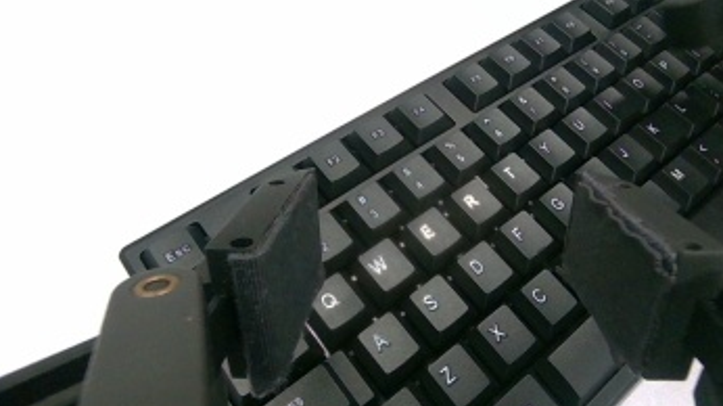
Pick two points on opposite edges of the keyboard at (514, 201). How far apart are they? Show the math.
True size ≈ 13.1 cm
Endpoints: (442, 72), (622, 396)
Apparent size = √((622 − 442)² + (396 − 72)²) = 371 px
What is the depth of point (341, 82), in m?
0.198
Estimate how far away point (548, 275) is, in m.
0.141
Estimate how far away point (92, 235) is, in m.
0.155
